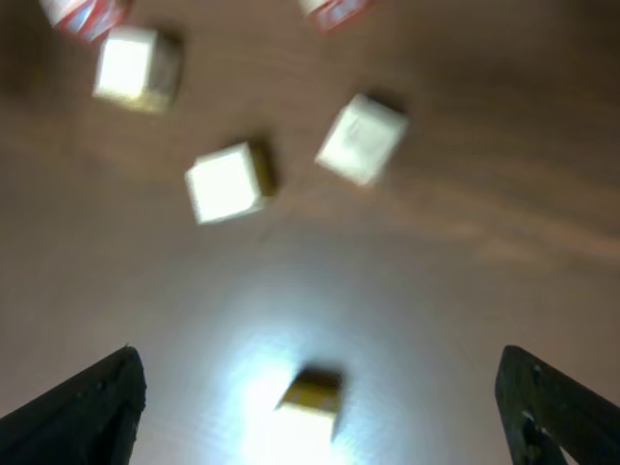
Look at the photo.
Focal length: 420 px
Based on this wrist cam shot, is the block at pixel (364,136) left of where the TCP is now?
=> No.
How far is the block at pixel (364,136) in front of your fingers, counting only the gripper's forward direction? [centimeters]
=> 13.5 centimeters.
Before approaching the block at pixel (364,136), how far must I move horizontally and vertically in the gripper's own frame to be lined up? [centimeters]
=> 2.4 centimeters to the right; 2.8 centimeters up.
